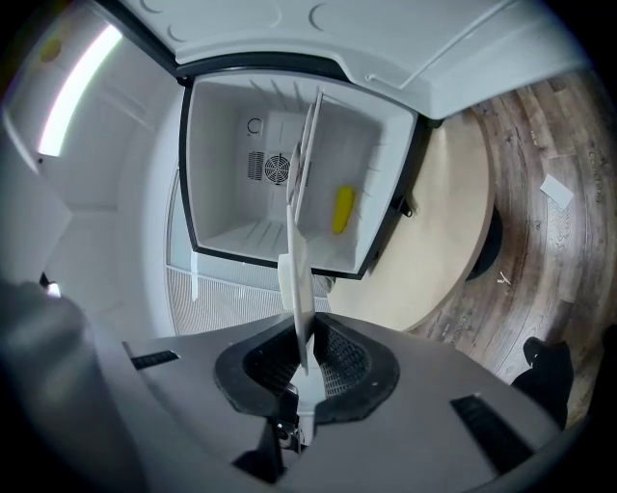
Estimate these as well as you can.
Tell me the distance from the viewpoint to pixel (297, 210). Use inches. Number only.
12.6
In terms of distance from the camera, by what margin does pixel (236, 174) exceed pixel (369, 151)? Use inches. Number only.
2.5
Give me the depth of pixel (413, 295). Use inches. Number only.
8.7
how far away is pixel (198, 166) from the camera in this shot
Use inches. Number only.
9.6
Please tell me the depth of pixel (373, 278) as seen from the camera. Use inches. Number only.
14.3
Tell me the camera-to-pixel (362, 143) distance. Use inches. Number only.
14.4
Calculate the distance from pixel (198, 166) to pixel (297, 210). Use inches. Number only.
9.6
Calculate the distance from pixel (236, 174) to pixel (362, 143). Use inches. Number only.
15.6
